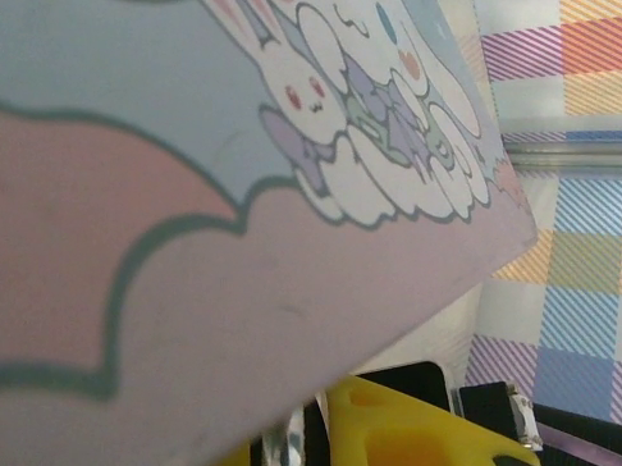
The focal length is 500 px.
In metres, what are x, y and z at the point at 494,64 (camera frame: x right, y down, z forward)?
(0.241, -0.222, 0.662)

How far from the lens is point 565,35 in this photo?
0.592m

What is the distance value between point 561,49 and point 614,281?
32.5 centimetres

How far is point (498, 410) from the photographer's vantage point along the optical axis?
7.42 inches

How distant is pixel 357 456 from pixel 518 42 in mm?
664

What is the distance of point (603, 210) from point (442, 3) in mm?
467

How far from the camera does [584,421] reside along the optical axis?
483 mm

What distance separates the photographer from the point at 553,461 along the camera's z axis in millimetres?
464

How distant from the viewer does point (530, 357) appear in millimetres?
708

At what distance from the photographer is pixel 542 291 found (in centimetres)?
74.1

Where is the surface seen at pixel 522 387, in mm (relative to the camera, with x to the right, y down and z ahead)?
(286, 208, 697)

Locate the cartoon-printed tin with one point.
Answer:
(77, 160)

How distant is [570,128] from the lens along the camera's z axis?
74.2 cm

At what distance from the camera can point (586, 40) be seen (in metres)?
0.592

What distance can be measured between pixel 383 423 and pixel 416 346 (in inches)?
16.55

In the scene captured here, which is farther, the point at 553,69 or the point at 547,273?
the point at 547,273

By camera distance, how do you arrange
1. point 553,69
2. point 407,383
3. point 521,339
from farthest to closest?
point 521,339 > point 553,69 > point 407,383

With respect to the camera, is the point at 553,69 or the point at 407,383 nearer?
the point at 407,383
